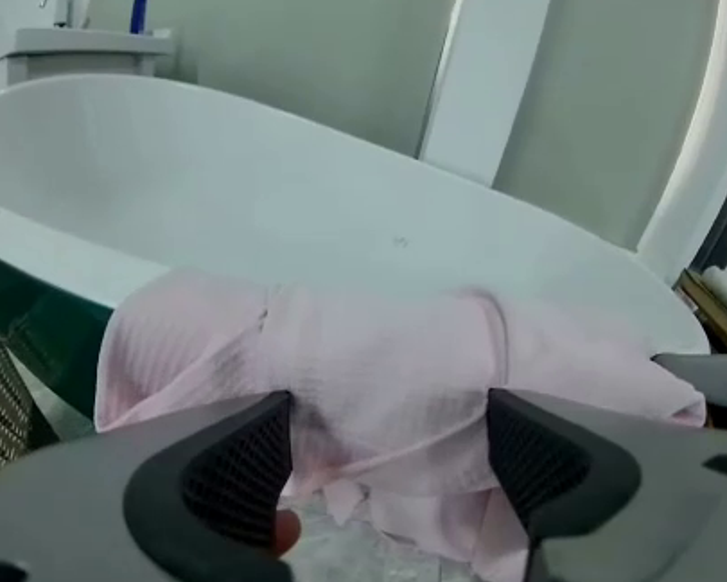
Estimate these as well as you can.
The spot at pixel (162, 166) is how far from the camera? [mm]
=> 554 mm.
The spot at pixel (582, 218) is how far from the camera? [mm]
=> 803 mm.
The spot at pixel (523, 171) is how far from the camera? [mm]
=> 758 mm.
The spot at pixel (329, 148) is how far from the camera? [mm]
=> 625 mm.
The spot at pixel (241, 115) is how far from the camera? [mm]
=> 585 mm.
